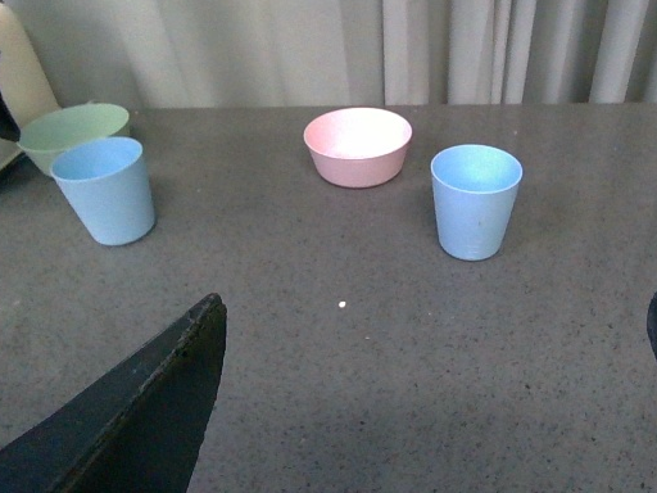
Prompt: What lateral offset separates the blue cup at column 476, row 177 from the gripper's fingertips, in cm?
Response: 6.9 centimetres to the right

Prompt: what's the forward distance to the blue cup at column 476, row 177 from the fingertips along the approach axis
Use cm.
Response: 34.3 centimetres

